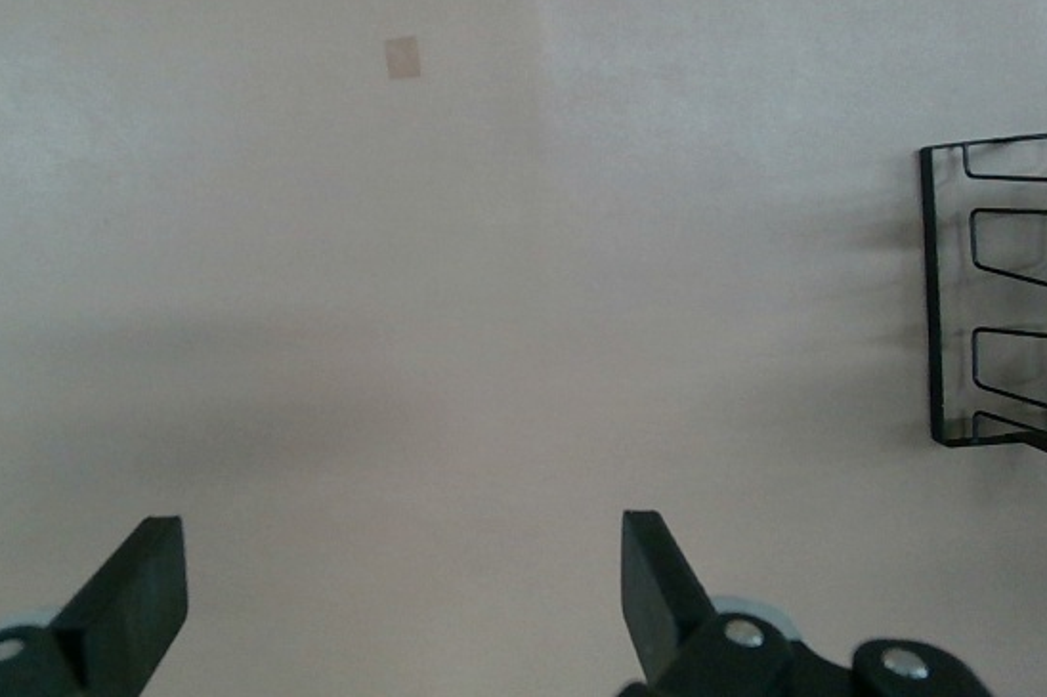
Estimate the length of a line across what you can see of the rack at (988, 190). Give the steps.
Actual size: about 22.8 cm
Opposite edges: (988, 140), (988, 443)
Apparent size = 443 - 140 = 303 px
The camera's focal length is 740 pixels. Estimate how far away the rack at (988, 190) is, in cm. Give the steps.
Depth = focal length * actual size / apparent size = 740 * 22.8 / 303 = 55.7 cm
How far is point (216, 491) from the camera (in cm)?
56.5
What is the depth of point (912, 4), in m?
0.534
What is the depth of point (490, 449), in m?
0.560
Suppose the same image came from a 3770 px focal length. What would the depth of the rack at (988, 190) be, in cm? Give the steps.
Depth = focal length * actual size / apparent size = 3770 * 22.8 / 303 = 283.7 cm
